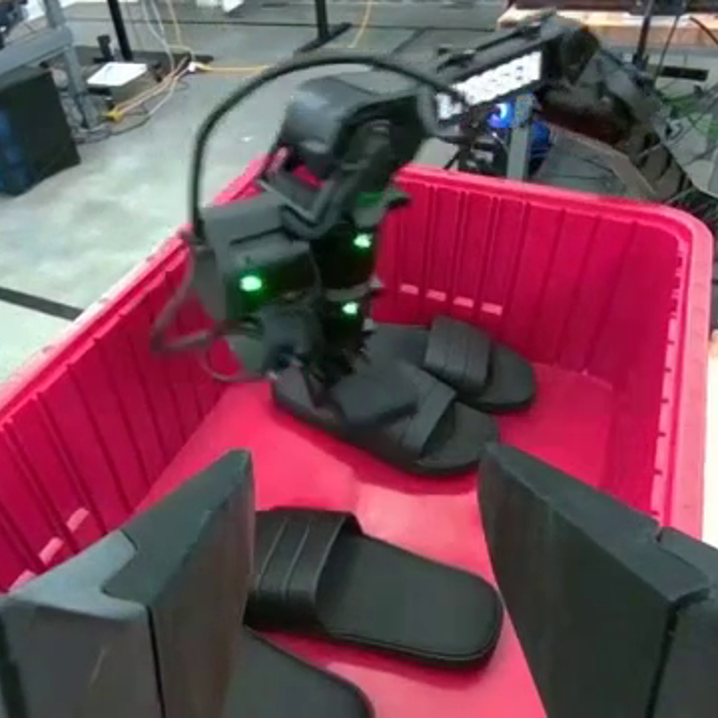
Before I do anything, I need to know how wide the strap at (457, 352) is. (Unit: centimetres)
It's about 6.7cm across.

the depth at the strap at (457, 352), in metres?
0.666m from the camera.

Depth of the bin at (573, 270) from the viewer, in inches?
Depth: 23.9in.

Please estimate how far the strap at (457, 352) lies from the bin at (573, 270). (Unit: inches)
Roughly 5.4in in a straight line.

